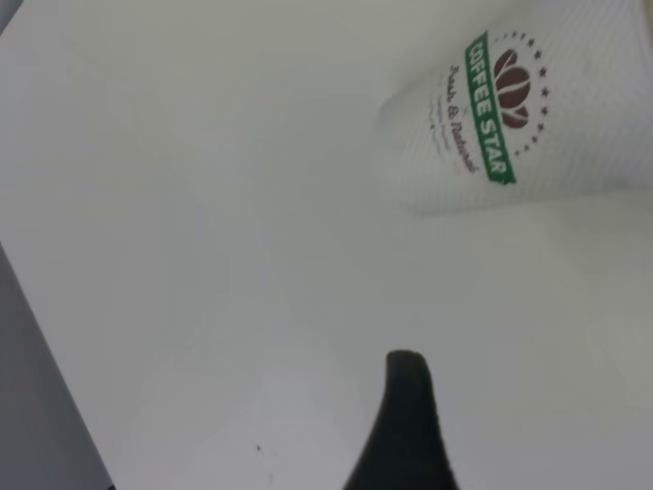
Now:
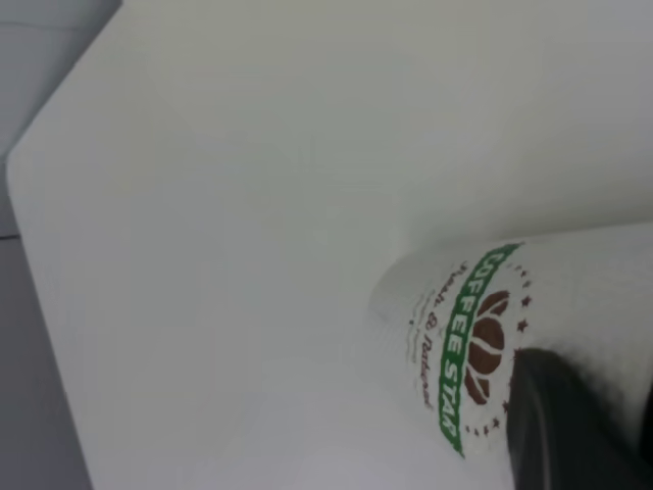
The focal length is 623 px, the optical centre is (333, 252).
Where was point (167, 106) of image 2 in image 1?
[121, 28]
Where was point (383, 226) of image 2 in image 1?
[321, 91]
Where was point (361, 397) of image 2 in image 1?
[322, 233]
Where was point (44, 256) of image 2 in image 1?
[13, 193]
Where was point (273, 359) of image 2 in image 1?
[246, 224]
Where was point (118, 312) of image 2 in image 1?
[97, 225]
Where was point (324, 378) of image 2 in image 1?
[291, 226]
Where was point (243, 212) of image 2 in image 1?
[203, 107]
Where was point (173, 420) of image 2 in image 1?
[164, 303]
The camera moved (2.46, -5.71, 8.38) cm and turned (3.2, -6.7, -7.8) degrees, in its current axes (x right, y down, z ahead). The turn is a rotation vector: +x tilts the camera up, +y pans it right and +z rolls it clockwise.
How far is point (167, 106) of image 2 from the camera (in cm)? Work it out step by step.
In image 1: (121, 28)
Lens distortion: small
With the camera's turn undone = (121, 28) rotated by (-3.2, 6.7, 7.8) degrees = (231, 52)
Disparity in x = 231 - 167 = 64 px
Pixels from centre = 231 - 333 = -102 px
Depth = (focal length * move right - pixels from centre * move ahead) / disparity = (623 * 2.46 - (-102) * 8.38) / 64 = (1532.58 - (-854.76)) / 64 = 2387.34 / 64 = 37.3 cm
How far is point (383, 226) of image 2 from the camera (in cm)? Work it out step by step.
In image 1: (321, 91)
Lens distortion: small
With the camera's turn undone = (321, 91) rotated by (-3.2, 6.7, 7.8) degrees = (413, 131)
Disparity in y = 131 - 226 = -95 px
Pixels from centre = 131 - 252 = -121 px
Depth = (focal length * move down - pixels from centre * move ahead) / disparity = (623 * (-5.71) - (-121) * 8.38) / (-95) = (-3557.33 - (-1013.98)) / (-95) = -2543.35 / (-95) = 26.8 cm
